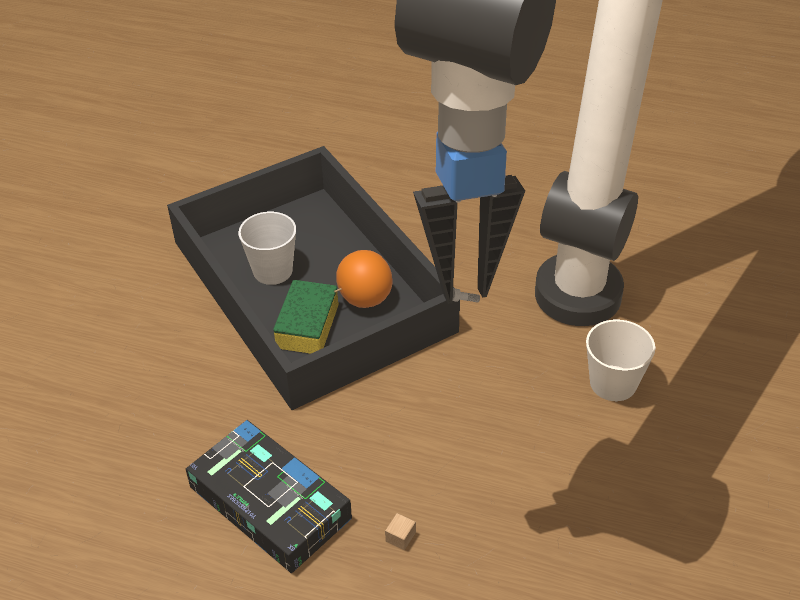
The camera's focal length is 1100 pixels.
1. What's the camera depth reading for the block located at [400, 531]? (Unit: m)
1.27 m
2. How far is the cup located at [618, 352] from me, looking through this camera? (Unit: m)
1.46 m
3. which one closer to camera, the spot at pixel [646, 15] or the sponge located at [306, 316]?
The spot at pixel [646, 15]
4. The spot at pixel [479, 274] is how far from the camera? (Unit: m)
1.07 m
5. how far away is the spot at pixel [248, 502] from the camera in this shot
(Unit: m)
1.29 m
